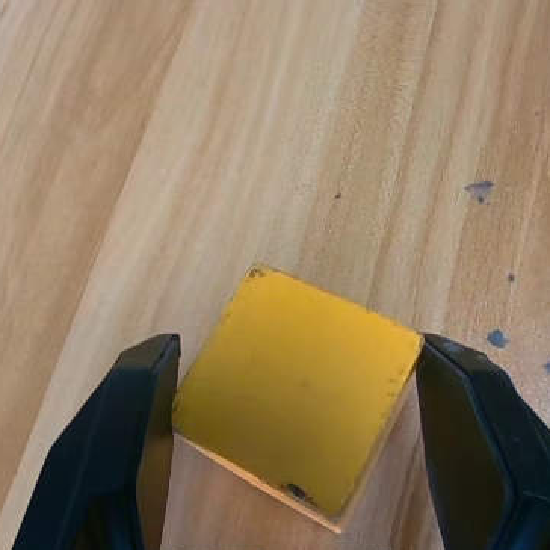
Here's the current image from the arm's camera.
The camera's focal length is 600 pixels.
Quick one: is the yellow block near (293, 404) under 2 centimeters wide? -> no
